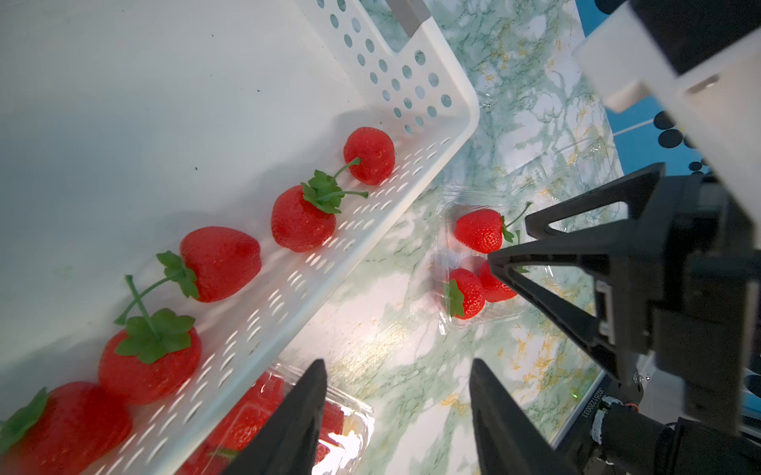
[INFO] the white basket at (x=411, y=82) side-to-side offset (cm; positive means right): 1.3
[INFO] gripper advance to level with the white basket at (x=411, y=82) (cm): 14.2
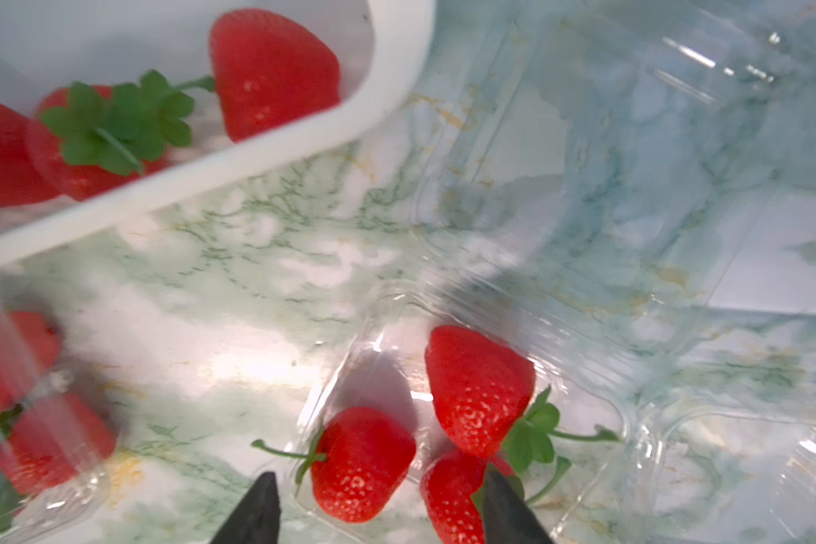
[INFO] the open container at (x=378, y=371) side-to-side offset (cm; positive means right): 0.5
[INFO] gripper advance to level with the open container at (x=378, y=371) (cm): 7.0
